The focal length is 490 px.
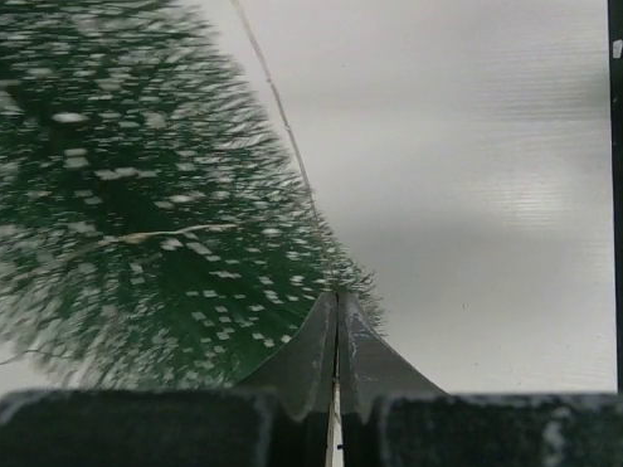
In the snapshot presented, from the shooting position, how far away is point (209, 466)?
3.2 cm

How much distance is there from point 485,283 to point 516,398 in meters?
0.330

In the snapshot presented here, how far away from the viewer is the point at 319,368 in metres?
0.090

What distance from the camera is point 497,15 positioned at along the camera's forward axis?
38.9 cm

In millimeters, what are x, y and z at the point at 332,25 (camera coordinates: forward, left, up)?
(439, -19, 184)

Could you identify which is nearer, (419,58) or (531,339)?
(531,339)

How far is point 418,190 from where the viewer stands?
1.237 feet

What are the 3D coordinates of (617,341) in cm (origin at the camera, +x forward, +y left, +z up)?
(30.8, -20.2, -7.1)

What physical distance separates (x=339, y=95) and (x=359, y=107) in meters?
0.023

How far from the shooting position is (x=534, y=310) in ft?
1.079

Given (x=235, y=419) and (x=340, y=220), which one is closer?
(x=235, y=419)

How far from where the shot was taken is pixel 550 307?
326 mm

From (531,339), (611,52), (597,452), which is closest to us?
(597,452)

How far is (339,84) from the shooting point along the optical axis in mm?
423

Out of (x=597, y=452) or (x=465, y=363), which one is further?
(x=465, y=363)

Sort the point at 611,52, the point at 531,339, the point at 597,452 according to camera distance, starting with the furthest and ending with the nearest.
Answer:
the point at 611,52, the point at 531,339, the point at 597,452

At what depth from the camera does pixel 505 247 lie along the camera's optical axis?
34.5 centimetres

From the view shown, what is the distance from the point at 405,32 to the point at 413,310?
9.19 inches

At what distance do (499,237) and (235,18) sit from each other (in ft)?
1.057

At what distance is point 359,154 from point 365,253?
8.3 cm

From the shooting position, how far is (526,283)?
1.097 ft

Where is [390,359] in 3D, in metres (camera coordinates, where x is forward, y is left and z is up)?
(0.093, -0.015, -0.024)
